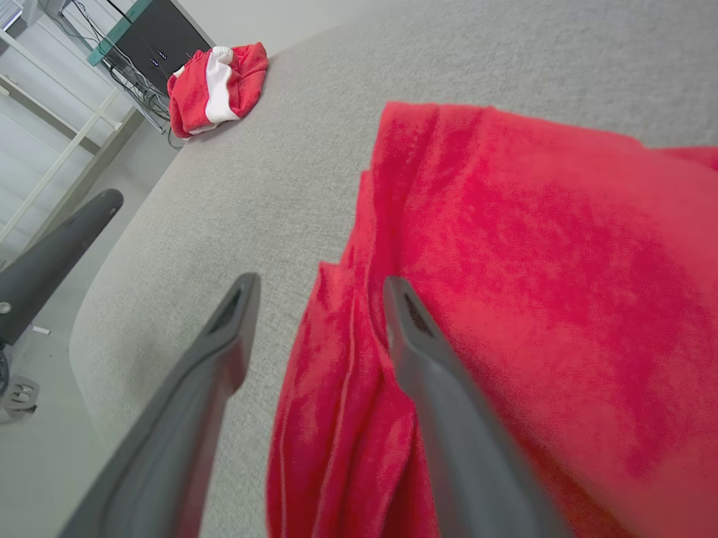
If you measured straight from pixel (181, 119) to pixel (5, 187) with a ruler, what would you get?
About 2.452 metres.
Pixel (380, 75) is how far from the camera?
About 0.260 metres.
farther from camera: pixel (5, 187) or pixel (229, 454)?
Pixel (5, 187).
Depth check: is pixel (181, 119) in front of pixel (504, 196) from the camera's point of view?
No.
